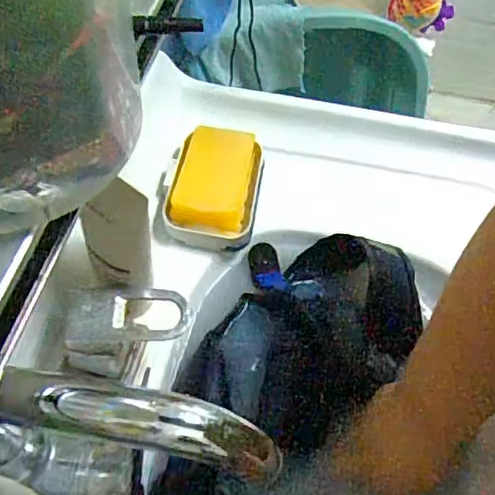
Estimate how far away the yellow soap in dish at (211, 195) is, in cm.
54.9
